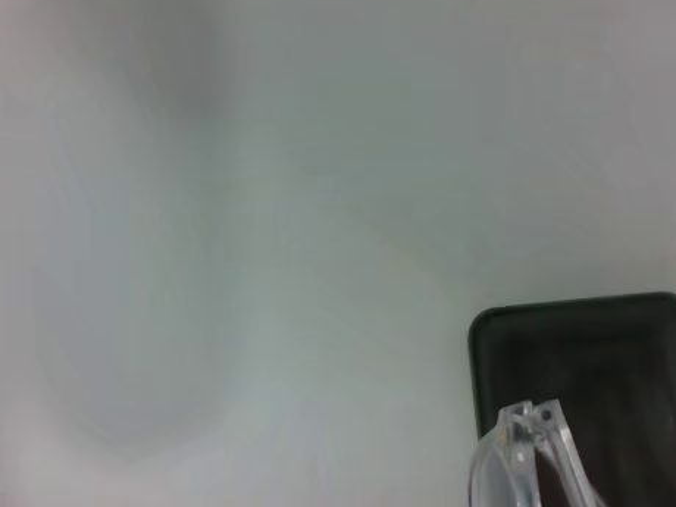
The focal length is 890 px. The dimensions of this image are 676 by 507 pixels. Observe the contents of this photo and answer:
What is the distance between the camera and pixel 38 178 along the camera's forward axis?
1.014 feet

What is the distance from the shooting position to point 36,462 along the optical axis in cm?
28.7

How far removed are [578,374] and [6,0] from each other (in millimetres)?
237

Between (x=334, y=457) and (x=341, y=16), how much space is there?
14.9 centimetres

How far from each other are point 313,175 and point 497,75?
0.069 m

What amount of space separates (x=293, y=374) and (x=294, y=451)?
0.025 metres

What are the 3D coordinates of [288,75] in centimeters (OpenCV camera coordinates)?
(-1.7, -6.1, 30.7)

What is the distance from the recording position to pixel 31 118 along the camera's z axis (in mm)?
314

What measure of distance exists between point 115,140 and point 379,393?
0.126 meters

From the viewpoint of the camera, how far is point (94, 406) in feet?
0.949

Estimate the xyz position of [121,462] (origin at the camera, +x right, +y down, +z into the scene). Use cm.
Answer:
(-7.0, 6.7, 28.5)

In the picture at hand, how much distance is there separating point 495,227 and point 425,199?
2.5cm

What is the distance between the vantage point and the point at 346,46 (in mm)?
307

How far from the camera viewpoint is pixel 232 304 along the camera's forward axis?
29.2 centimetres

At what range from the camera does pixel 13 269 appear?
0.992 feet

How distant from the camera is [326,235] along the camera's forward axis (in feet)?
0.962

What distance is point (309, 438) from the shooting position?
0.918ft

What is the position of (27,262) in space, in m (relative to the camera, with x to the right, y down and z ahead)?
(-0.106, 0.003, 0.302)

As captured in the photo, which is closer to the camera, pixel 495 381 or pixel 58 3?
pixel 495 381
